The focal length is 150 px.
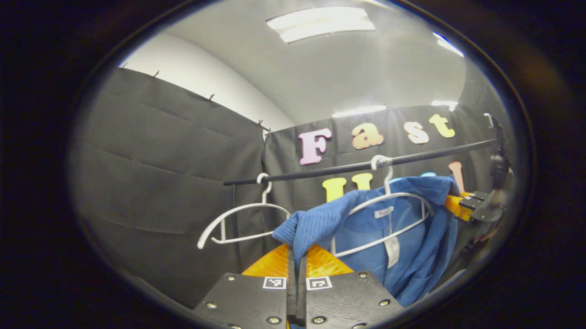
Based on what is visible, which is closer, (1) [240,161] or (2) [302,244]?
(2) [302,244]

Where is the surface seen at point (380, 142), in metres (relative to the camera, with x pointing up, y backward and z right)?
(0.176, -0.905, 0.625)

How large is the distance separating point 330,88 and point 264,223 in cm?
226.4

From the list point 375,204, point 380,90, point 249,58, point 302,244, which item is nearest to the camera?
point 302,244

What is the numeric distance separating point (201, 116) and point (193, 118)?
81 mm

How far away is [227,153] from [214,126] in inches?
10.68

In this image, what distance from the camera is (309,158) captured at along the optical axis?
1101 millimetres

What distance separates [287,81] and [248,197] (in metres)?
1.90

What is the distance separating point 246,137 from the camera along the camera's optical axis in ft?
3.98

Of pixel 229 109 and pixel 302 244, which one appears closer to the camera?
pixel 302 244

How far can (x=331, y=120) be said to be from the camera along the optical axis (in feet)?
3.80

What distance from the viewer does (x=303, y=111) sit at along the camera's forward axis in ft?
8.32

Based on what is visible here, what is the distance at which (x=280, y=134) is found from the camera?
52.17 inches

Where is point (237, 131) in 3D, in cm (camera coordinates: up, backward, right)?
(31.8, -114.9, -46.8)

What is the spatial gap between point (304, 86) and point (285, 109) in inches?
25.34

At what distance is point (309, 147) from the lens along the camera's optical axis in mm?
1136

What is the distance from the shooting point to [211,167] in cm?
84.1

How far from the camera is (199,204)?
27.24 inches

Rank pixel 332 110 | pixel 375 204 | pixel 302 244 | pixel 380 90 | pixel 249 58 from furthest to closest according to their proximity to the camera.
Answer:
pixel 332 110
pixel 380 90
pixel 249 58
pixel 375 204
pixel 302 244

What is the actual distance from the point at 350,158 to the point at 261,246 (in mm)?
967

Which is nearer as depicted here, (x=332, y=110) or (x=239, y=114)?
(x=239, y=114)

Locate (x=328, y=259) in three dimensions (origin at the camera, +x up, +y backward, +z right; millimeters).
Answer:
(-85, -90, 28)

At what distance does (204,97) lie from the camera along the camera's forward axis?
0.93 meters
